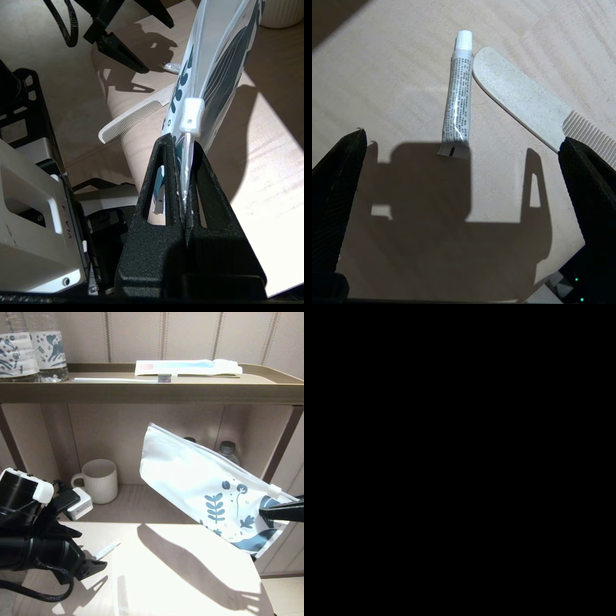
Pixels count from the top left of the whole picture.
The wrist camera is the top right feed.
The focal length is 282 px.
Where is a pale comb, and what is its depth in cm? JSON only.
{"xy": [579, 130], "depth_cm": 16.3}
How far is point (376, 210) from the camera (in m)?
0.159
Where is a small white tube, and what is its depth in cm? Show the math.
Position in the image: (457, 96)
Edge pixels: (453, 157), (458, 32)
Apparent size = √((458 - 453)² + (157 - 32)²) = 125 px
Real size ≈ 7.1 cm
Distance from the camera = focal length · real size / apparent size = 282 · 7.1 / 125 = 16.0 cm
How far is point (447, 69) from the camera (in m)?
0.162
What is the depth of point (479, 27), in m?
0.164
